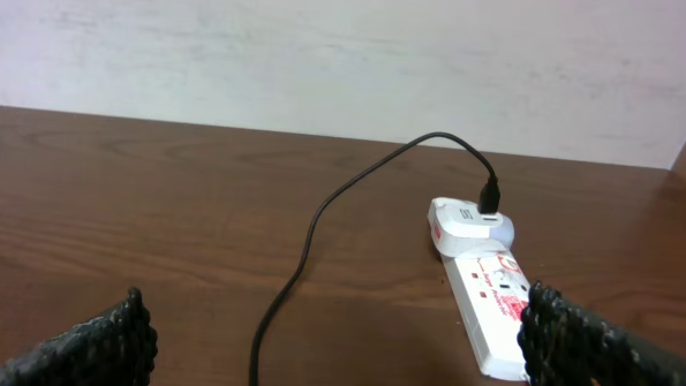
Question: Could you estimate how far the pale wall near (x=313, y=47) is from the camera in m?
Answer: The distance from the camera to the pale wall near (x=313, y=47) is 0.546 m.

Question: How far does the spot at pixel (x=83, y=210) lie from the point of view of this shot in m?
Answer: The spot at pixel (x=83, y=210) sits 0.389 m from the camera.

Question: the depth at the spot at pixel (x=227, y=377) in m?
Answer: The range from the camera to the spot at pixel (x=227, y=377) is 0.248 m.

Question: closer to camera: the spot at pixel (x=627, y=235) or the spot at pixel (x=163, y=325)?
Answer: Between the spot at pixel (x=627, y=235) and the spot at pixel (x=163, y=325), the one more in the foreground is the spot at pixel (x=163, y=325).

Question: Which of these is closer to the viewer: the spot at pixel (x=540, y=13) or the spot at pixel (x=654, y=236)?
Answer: Between the spot at pixel (x=540, y=13) and the spot at pixel (x=654, y=236), the one closer to the camera is the spot at pixel (x=654, y=236).

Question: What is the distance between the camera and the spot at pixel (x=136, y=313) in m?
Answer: The camera sees the spot at pixel (x=136, y=313) at a depth of 0.088 m.

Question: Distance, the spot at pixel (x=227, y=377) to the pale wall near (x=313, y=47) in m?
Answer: The actual distance between the spot at pixel (x=227, y=377) and the pale wall near (x=313, y=47) is close to 0.451 m.

